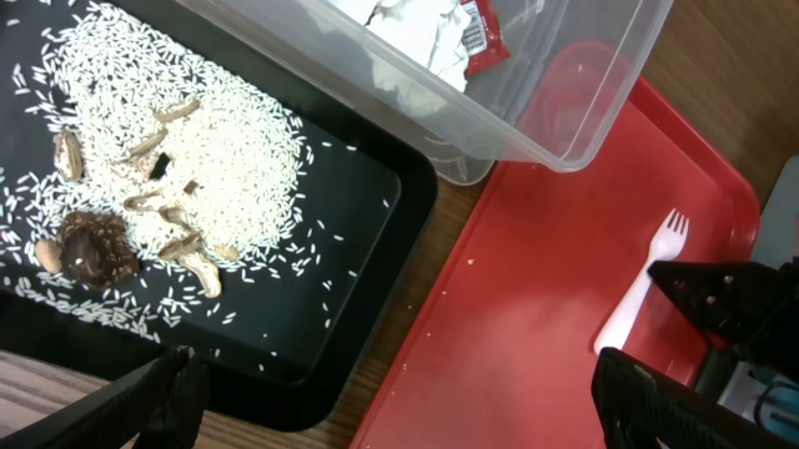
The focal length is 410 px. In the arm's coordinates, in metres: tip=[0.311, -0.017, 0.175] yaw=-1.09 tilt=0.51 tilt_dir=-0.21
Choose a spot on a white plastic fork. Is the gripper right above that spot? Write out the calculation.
White plastic fork: pixel (669, 237)
Spot straight below the gripper: (305, 257)
Offset right in the picture ≈ 0.335 m
Offset up in the picture ≈ 0.006 m
Picture right, in the arm's axes = (cos(yaw), sin(yaw)) = (cos(-1.09), sin(-1.09)) = (0.462, -0.887)
Picture up, in the arm's axes = (-sin(yaw), cos(yaw)) = (0.887, 0.462)
Move = offset right · picture right + offset up · picture up = 0.335 · (0.462, -0.887) + 0.006 · (0.887, 0.462) = (0.160, -0.294) m
Target = tip + move = (0.311, -0.017) + (0.160, -0.294) = (0.471, -0.311) m
Length of the move = √(0.160² + (-0.294)²) = 0.335 m
Lined up (within 0.02 m)? 0.335 ≥ 0.02, so no
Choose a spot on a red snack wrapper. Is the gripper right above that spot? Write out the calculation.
Red snack wrapper: pixel (487, 49)
Spot straight below the gripper: (305, 257)
Offset right in the picture ≈ 0.126 m
Offset up in the picture ≈ 0.146 m
Picture right, in the arm's axes = (cos(yaw), sin(yaw)) = (cos(-1.09), sin(-1.09)) = (0.462, -0.887)
Picture up, in the arm's axes = (-sin(yaw), cos(yaw)) = (0.887, 0.462)
Move = offset right · picture right + offset up · picture up = 0.126 · (0.462, -0.887) + 0.146 · (0.887, 0.462) = (0.188, -0.044) m
Target = tip + move = (0.311, -0.017) + (0.188, -0.044) = (0.499, -0.061) m
Length of the move = √(0.188² + (-0.044)²) = 0.193 m
Lined up (within 0.02 m)? 0.193 ≥ 0.02, so no
